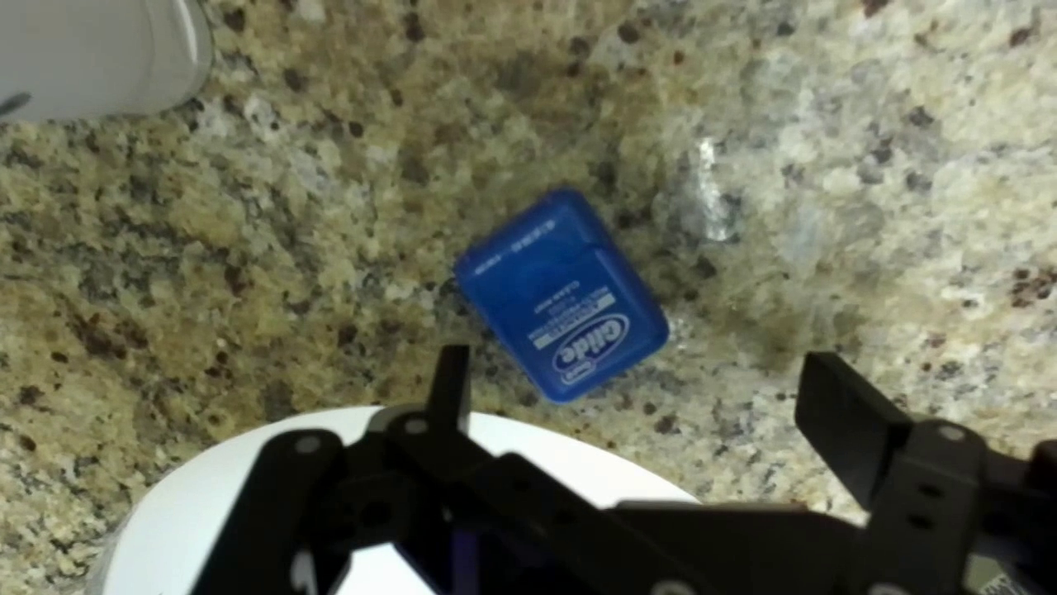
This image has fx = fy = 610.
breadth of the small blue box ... 3.9 centimeters
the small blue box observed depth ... 15.4 centimeters
